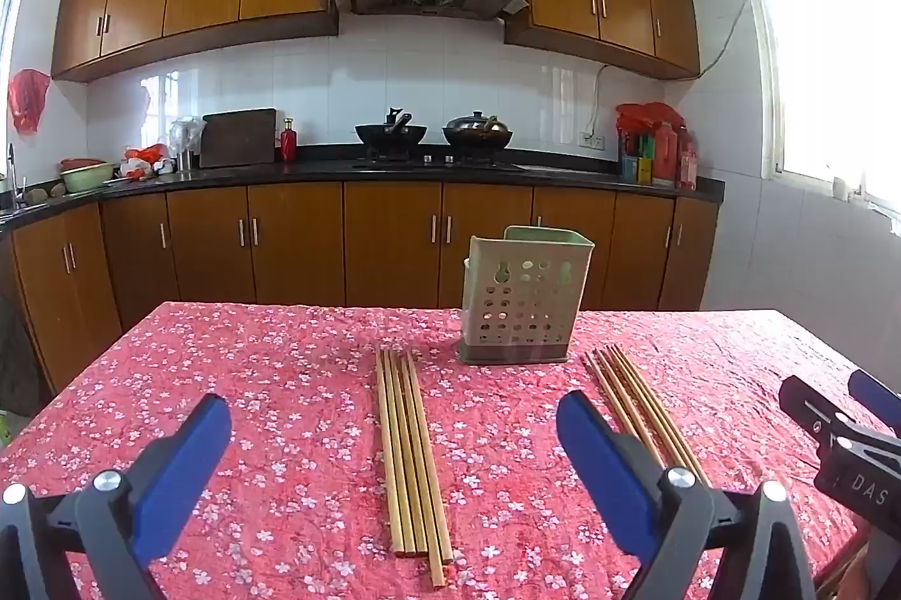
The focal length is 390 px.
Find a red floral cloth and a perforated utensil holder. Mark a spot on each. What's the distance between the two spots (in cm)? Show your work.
Red floral cloth: pixel (282, 576), depth ≈ 18.6 cm
Perforated utensil holder: pixel (526, 279), depth ≈ 39.6 cm
Difference in the image plane ≈ 27.8 cm
Depth difference = 39.6 - 18.6 = 21.0 cm
Total distance = √(difference in the image plane² + depth difference²) = √(27.8² + 21.0²) = 34.8 cm
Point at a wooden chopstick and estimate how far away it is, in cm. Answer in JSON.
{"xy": [416, 395], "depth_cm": 37.1}
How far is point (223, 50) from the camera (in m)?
1.735
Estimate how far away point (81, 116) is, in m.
1.701
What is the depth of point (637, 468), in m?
0.069
